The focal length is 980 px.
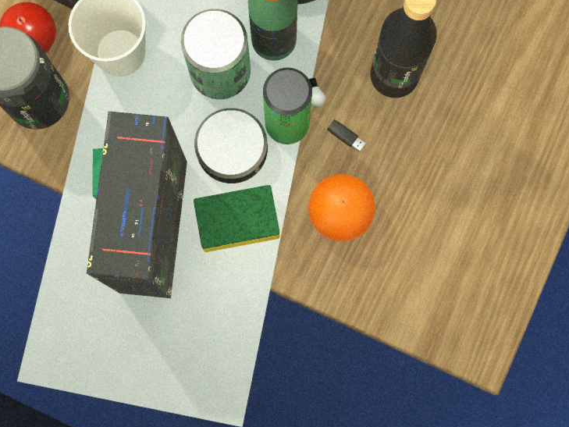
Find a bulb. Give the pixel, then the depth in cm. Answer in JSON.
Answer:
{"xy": [317, 94], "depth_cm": 116.7}

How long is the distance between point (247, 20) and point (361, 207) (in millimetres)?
285

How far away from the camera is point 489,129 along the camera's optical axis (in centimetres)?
118.3

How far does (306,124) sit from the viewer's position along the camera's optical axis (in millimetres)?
1127

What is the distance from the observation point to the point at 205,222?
112.4 centimetres

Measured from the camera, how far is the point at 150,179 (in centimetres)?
96.9

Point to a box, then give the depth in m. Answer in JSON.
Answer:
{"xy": [137, 206], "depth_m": 0.964}

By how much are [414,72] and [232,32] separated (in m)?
0.21

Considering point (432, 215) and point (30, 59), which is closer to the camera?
point (30, 59)

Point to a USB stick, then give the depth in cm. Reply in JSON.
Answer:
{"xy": [346, 135], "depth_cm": 117.1}

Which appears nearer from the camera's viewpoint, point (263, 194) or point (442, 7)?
point (263, 194)

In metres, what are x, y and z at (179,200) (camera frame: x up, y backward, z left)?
(0.015, -1.131, 0.121)

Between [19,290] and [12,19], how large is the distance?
73.8cm

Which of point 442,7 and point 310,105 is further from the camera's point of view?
point 442,7

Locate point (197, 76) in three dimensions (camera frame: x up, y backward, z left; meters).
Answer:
(0.156, -1.116, 0.099)

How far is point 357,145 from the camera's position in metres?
1.17

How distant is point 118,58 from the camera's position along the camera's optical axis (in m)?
1.10

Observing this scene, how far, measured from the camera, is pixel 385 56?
1.08 meters

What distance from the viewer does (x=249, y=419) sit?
1726mm

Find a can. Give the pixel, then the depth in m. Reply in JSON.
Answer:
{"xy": [287, 105], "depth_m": 1.046}

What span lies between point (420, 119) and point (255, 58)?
21.3 cm
